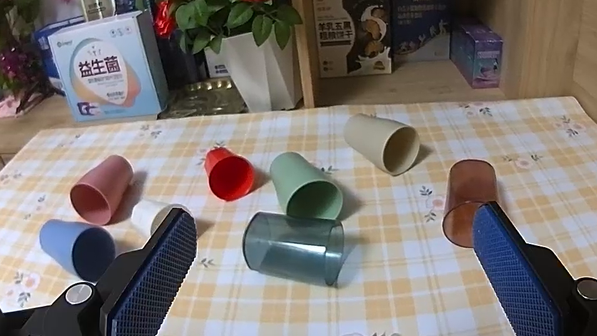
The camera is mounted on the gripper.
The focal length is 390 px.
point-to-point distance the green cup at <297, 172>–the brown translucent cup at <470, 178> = 19.7 cm.
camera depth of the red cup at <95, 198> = 47.0 cm.
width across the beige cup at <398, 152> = 6.3 cm.
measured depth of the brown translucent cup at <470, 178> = 40.5 cm.
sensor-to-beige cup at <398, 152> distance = 54.7 cm.
